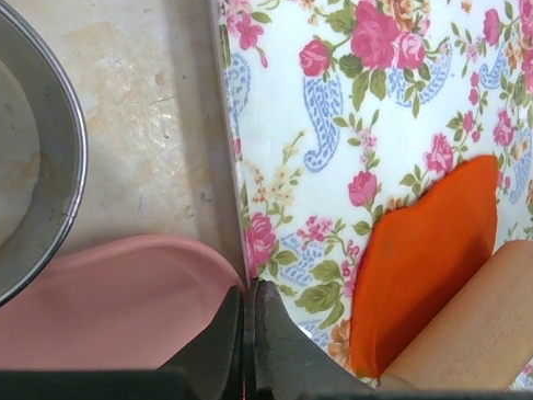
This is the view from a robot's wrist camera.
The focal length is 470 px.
Q: Would the right arm have the shorter reach to the wooden roller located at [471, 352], if arms stood at the photo's left and right edges?
A: yes
Q: Suppose the wooden roller is slid to the left in the camera's view while the gripper stays still. Relative to the gripper, is the wooden roller moving away from it or toward it?
A: toward it
Q: Suppose a robot must pull the floral tray located at [400, 70], not push it, so it ends up further off-centre in the image. Which side of the floral tray located at [400, 70] should the gripper hold, left or right?
A: right
